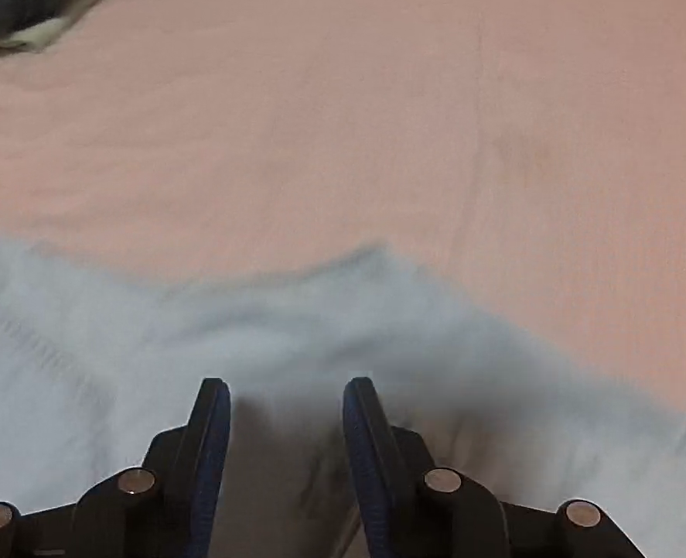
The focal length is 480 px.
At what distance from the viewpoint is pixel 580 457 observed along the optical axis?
148 mm

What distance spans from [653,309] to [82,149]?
318 millimetres

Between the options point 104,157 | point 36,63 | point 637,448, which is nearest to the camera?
point 637,448

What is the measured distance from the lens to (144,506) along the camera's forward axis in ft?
0.239

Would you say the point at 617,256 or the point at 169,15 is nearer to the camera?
the point at 617,256

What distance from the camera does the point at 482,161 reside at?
0.232 metres

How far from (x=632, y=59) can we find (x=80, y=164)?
0.384 meters

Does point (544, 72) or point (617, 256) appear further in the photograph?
point (544, 72)

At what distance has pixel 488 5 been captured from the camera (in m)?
0.319

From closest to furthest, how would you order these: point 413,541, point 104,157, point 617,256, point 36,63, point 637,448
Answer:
point 413,541, point 637,448, point 617,256, point 104,157, point 36,63

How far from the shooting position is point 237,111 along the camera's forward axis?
0.854 feet

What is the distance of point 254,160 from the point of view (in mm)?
237

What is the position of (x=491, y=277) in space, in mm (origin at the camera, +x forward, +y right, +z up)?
(197, 63, 0)

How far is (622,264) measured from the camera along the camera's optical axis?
198 mm

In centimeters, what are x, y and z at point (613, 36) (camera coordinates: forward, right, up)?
(29.7, 21.6, 18.2)

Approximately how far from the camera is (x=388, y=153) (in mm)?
236

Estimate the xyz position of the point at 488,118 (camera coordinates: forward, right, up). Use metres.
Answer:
(0.249, 0.082, 0.088)

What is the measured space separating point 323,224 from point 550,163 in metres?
0.124

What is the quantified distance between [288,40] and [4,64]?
288mm

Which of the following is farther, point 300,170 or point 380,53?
point 380,53

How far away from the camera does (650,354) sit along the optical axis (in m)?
0.175

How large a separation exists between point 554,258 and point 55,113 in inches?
12.62

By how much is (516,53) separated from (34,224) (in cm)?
31.8
